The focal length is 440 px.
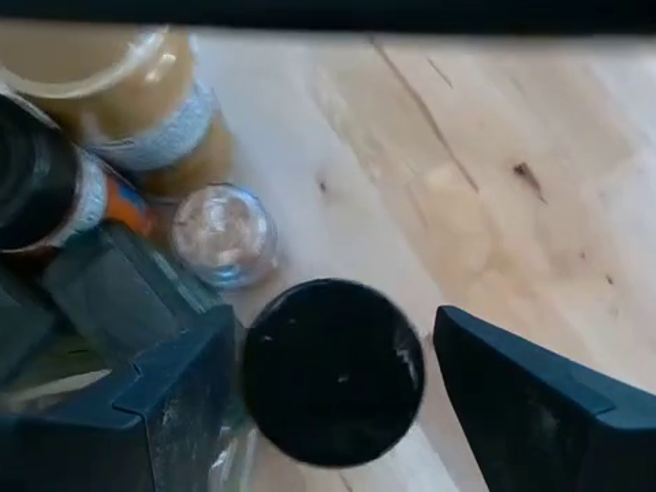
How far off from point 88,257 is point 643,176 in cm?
26.1

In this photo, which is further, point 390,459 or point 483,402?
point 390,459

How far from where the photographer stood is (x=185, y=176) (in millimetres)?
188

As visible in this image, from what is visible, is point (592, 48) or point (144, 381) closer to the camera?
point (144, 381)

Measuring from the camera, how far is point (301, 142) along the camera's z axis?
0.23 metres

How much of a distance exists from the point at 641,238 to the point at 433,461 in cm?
15.1

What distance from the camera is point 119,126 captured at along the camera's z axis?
13.4 centimetres

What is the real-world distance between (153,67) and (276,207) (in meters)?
0.11

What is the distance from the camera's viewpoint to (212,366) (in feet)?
0.28

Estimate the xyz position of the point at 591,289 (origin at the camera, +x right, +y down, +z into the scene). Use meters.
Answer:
(0.128, 0.021, 0.226)

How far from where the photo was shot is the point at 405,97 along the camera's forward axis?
24.0 cm

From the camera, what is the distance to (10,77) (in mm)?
116

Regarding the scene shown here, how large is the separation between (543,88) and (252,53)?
0.16 metres

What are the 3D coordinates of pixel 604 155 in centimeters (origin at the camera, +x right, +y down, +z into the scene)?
(14.2, -4.7, 23.9)

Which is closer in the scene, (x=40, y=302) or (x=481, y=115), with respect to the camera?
(x=40, y=302)

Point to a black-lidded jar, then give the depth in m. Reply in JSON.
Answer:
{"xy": [331, 369], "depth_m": 0.105}

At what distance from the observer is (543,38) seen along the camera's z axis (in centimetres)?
24.9

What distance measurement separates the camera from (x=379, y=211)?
0.23 meters
